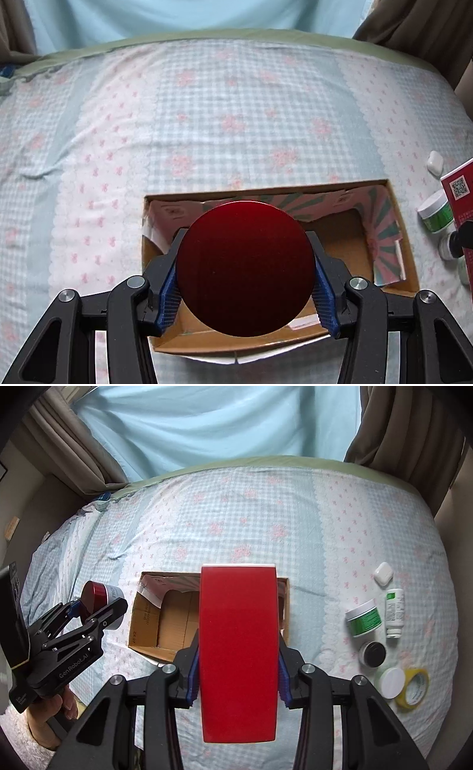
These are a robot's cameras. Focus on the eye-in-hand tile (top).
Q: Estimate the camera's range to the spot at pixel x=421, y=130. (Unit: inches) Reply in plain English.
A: The camera sees the spot at pixel x=421, y=130 at a depth of 18 in.
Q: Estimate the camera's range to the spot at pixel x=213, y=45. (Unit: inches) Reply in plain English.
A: The camera sees the spot at pixel x=213, y=45 at a depth of 20 in.
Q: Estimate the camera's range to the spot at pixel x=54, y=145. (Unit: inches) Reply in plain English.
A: The camera sees the spot at pixel x=54, y=145 at a depth of 16 in.
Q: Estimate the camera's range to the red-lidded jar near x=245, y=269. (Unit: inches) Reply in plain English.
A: The camera sees the red-lidded jar near x=245, y=269 at a depth of 3 in.
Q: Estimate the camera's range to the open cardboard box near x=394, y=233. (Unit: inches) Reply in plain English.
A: The camera sees the open cardboard box near x=394, y=233 at a depth of 11 in.
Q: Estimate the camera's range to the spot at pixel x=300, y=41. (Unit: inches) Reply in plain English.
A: The camera sees the spot at pixel x=300, y=41 at a depth of 21 in.
